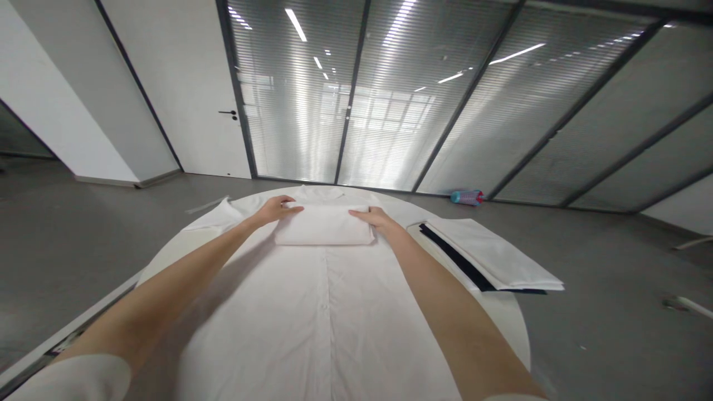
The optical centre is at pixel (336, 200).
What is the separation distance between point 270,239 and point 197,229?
0.213 metres

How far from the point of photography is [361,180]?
3.442 meters

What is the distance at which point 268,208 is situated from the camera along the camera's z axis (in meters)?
0.416

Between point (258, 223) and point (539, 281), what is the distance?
0.570m

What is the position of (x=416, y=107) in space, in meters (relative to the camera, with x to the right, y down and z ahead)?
(2.739, -4.215, 6.000)

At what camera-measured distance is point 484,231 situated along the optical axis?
462 mm

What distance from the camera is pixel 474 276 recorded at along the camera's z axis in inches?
14.47

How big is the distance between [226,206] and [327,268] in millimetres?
426

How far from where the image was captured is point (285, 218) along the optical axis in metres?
0.456

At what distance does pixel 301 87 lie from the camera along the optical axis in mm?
3045

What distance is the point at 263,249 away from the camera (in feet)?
1.374

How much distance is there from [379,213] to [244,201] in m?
0.463

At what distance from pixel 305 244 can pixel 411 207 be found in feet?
1.422

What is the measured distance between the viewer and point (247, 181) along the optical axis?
7.709 feet

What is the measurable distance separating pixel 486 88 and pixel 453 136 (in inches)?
38.09

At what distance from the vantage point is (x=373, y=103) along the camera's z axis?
6.831m

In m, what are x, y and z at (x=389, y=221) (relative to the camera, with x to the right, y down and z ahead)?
(0.123, 0.064, 0.401)

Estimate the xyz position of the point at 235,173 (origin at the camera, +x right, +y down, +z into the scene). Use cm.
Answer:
(-132.1, -47.0, 232.2)
